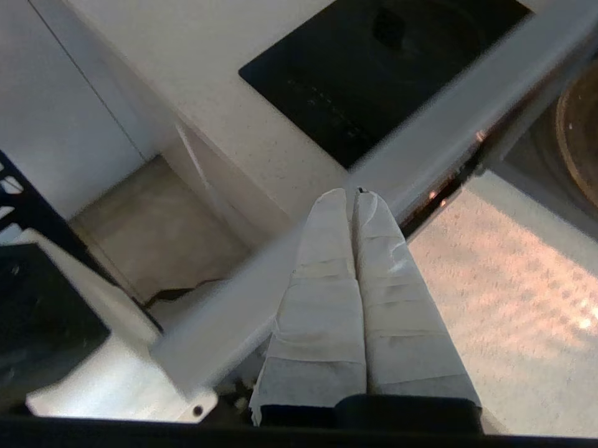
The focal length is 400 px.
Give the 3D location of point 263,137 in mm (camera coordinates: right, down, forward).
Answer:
(-47, -115, 537)

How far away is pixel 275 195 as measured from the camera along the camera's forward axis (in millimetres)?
508

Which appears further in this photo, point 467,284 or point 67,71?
point 67,71

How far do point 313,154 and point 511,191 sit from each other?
0.866 ft

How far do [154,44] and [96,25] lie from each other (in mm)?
111

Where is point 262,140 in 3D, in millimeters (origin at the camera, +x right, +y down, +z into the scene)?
(-48, -111, 535)

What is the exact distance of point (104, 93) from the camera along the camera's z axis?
106.2 cm

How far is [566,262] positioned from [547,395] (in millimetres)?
162

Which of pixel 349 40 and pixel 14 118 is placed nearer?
pixel 349 40

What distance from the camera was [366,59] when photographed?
56.2 centimetres

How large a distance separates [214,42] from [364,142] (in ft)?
0.91

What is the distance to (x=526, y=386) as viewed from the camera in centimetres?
44.3

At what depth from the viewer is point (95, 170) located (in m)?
1.27

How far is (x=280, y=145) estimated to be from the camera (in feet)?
1.74

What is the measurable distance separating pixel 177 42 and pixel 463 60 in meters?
0.42

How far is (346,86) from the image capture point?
21.67 inches

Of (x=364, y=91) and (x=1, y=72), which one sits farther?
(x=1, y=72)

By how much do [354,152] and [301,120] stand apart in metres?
0.09

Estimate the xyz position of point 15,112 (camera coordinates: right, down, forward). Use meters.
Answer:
(-0.675, -0.267, 0.963)

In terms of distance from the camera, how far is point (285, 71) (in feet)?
1.86

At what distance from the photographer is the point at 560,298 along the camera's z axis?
47.2 centimetres
